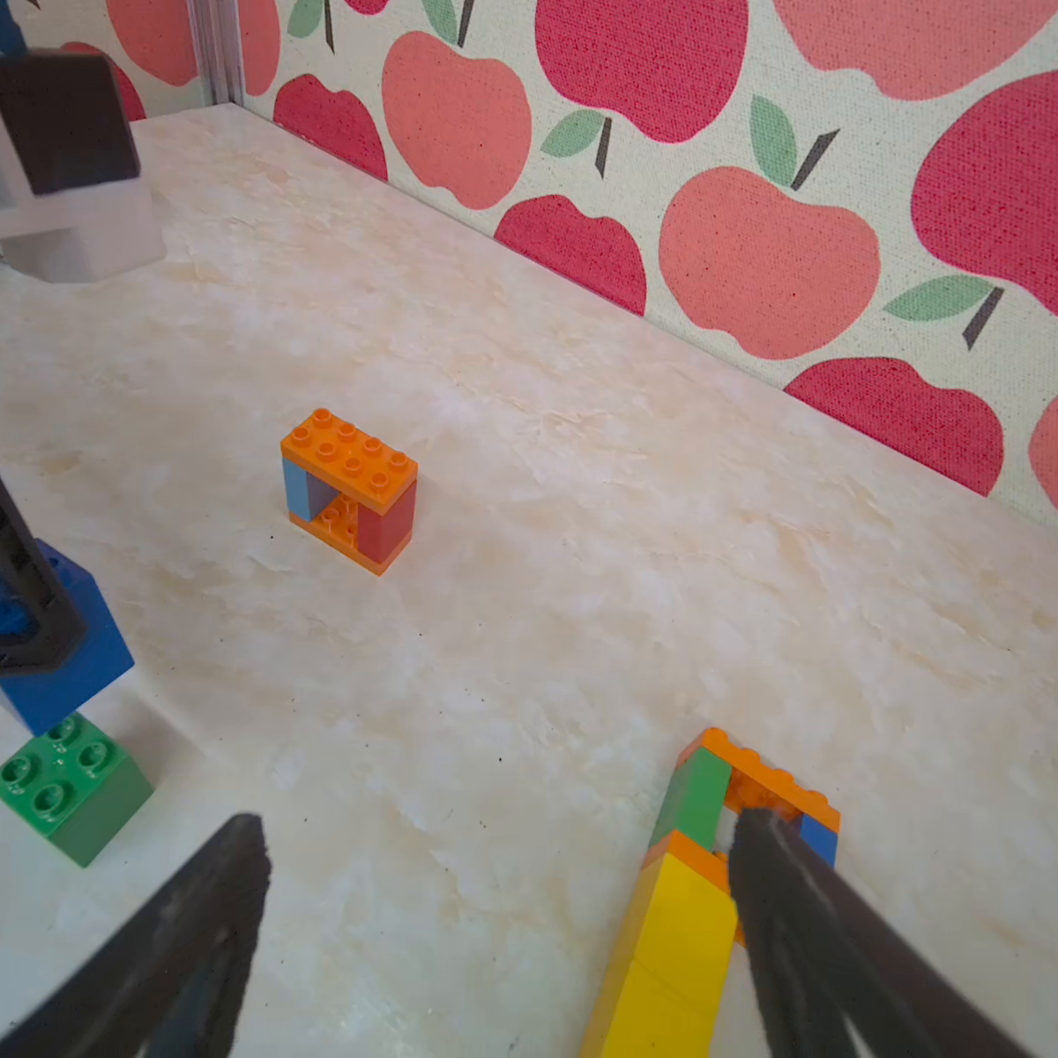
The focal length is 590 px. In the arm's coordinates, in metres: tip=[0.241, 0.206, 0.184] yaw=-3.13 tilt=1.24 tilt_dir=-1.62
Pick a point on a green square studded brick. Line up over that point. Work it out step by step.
Green square studded brick: at (69, 789)
Where the gripper would land: (411, 1007)
Error right in the picture ≈ -0.124 m
Error up in the picture ≈ 0.046 m
Picture right, in the arm's axes = (cos(yaw), sin(yaw)) = (cos(-3.13), sin(-3.13)) = (-1.000, -0.012)
Picture up, in the arm's axes = (-sin(yaw), cos(yaw)) = (0.012, -1.000)
Move = error right × picture right + error up × picture up = -0.124 × (-1.000, -0.012) + 0.046 × (0.012, -1.000) = (0.125, -0.045) m
Goal = tip + move = (0.241, 0.206) + (0.125, -0.045) = (0.366, 0.161) m
Length of the move = √(0.125² + (-0.045)²) = 0.133 m
Lined up already (within 0.02 m)? 0.133 ≥ 0.02, so no
